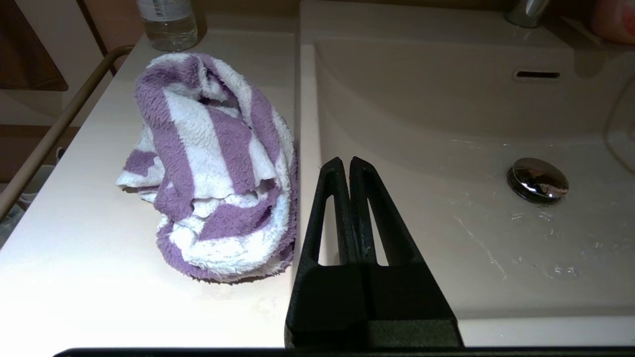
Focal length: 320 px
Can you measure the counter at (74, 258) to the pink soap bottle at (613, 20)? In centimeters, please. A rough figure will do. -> 61
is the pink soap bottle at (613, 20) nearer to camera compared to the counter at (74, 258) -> no
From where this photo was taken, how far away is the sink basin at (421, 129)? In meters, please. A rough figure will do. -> 0.40
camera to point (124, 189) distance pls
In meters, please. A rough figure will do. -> 0.28
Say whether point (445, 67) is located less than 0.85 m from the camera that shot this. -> yes
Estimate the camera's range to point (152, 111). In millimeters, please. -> 230
